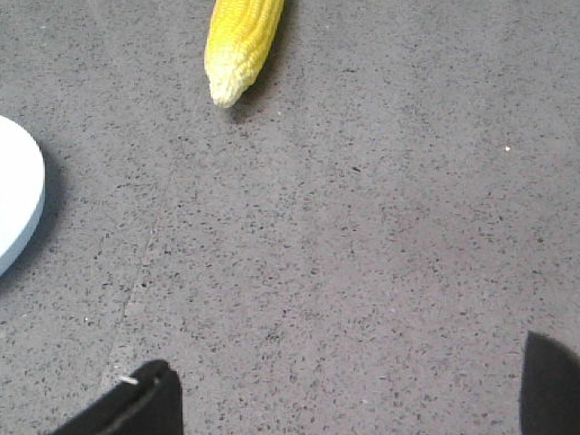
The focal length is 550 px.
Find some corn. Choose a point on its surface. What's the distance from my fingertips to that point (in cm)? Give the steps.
Where the fingertips would meet: at (358, 396), depth ≈ 11.7 cm
Corn: at (247, 11), depth ≈ 41.7 cm
Forward = object depth - fingertip depth = 41.7 - 11.7 = 30.0 cm
Right of the fingertips ≈ -7.6 cm
Down from the fingertips ≈ -20.5 cm
Straight-line distance = √(forward² + right² + down²) = √(30.0² + (-7.6)² + (-20.5)²) = 37.1 cm
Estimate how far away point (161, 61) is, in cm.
45.1
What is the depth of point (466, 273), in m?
0.321
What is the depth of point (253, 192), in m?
0.362
